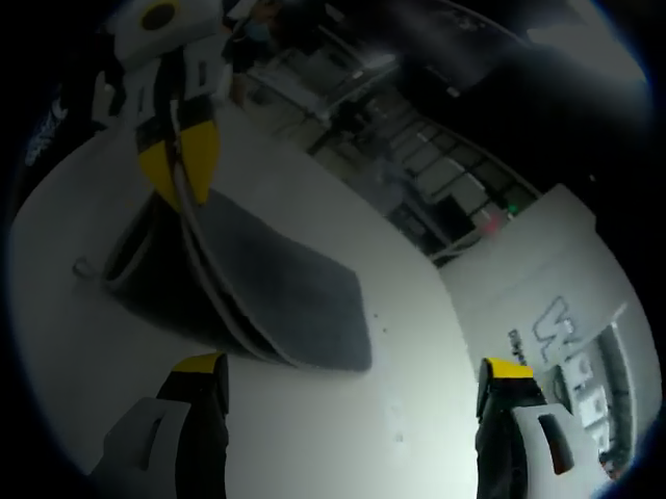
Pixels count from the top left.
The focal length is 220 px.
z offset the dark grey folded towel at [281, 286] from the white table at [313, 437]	7.5cm
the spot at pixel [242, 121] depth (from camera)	44.5cm
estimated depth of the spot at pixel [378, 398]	27.9cm
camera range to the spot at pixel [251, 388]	17.2cm
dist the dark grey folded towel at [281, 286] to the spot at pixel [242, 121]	47.7cm
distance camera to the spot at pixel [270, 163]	43.2cm
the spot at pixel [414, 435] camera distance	27.7cm
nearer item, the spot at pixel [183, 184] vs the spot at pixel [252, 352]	The spot at pixel [183, 184]
